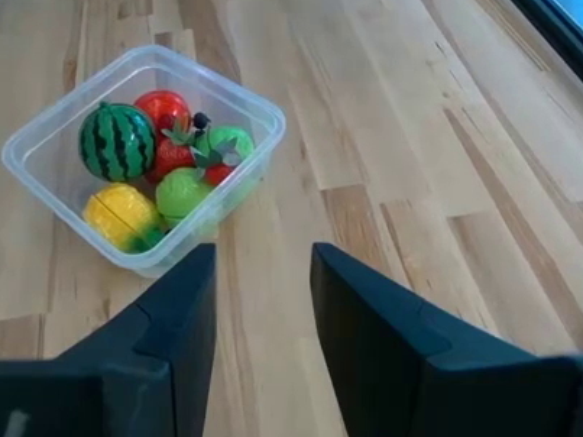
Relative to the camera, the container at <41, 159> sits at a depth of 40.2 cm.
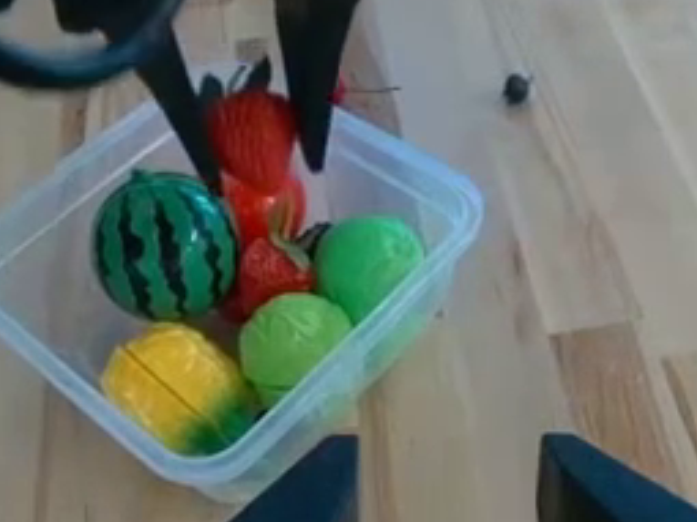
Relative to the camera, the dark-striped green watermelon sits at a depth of 36.9 cm.
